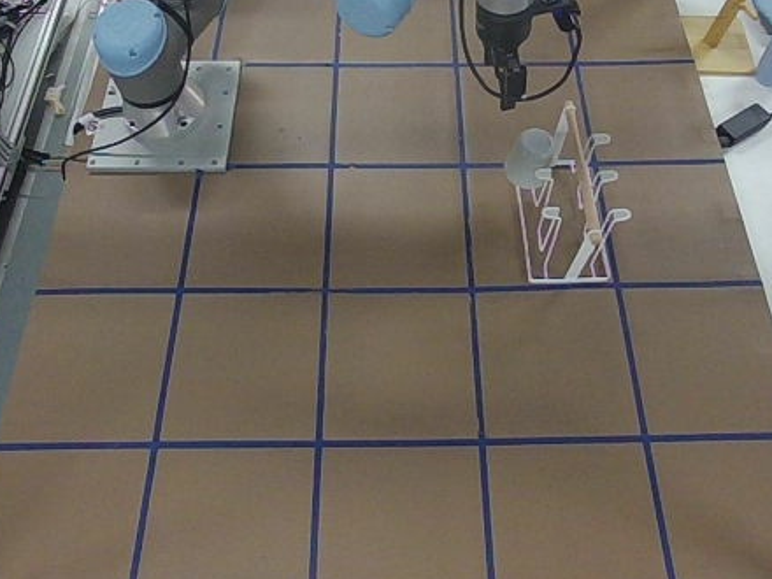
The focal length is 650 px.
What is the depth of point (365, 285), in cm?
106.5
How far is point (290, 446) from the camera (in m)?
0.94
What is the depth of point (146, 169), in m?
1.18
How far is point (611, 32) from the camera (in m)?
1.34
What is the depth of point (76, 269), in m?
1.08
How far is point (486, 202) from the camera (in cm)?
114.4
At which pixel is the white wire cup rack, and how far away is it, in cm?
(565, 225), 111.6 cm
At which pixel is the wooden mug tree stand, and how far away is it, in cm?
(723, 42), 139.9 cm
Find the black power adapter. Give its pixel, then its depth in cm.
(755, 116), 129.6 cm
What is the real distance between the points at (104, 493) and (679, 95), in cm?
119.3
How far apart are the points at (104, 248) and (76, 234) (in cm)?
6.2
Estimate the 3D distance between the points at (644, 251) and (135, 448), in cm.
85.6
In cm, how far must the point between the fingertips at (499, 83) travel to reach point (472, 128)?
24.8
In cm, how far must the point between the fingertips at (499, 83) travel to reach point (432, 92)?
30.0
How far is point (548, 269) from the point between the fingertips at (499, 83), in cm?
31.9
